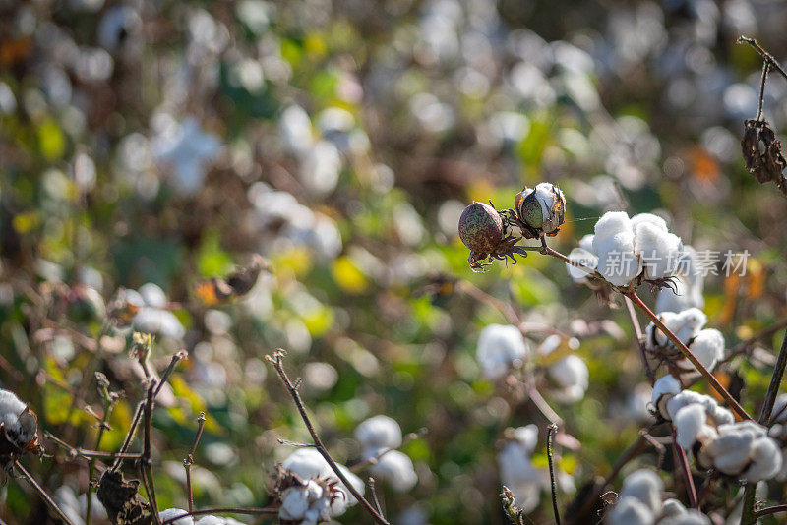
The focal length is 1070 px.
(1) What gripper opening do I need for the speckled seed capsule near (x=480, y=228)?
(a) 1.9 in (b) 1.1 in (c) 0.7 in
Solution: (b) 1.1 in
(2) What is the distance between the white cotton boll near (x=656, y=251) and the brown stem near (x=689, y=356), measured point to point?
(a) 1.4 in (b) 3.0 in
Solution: (b) 3.0 in
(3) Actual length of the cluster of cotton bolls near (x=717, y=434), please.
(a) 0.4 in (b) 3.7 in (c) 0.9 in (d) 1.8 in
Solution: (b) 3.7 in
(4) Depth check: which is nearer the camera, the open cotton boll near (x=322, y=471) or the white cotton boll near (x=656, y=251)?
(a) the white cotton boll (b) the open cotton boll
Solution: (a) the white cotton boll
